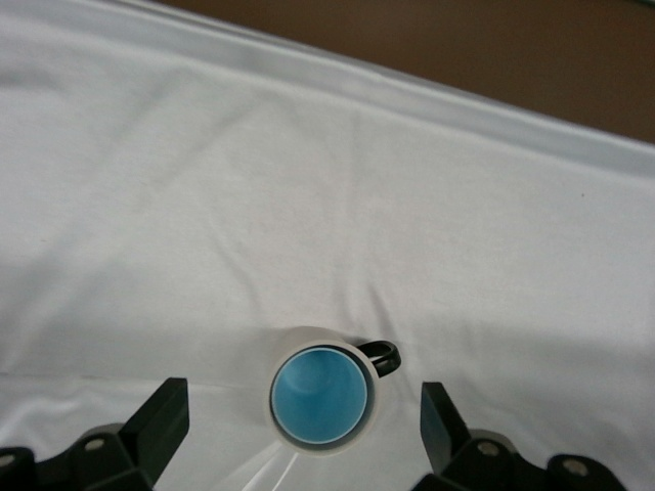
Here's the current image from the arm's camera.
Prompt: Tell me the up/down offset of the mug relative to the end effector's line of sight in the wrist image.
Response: 101 mm down

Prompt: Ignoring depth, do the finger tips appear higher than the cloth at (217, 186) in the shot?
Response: no

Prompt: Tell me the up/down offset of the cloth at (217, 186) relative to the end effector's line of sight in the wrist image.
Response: 104 mm up

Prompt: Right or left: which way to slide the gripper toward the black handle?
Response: right

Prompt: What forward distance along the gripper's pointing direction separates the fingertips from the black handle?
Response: approximately 221 mm

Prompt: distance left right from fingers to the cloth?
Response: 101 mm to the left

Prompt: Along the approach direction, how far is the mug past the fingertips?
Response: approximately 201 mm

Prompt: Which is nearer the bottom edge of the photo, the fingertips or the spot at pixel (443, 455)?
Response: the spot at pixel (443, 455)

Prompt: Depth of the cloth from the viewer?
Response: approximately 387 mm

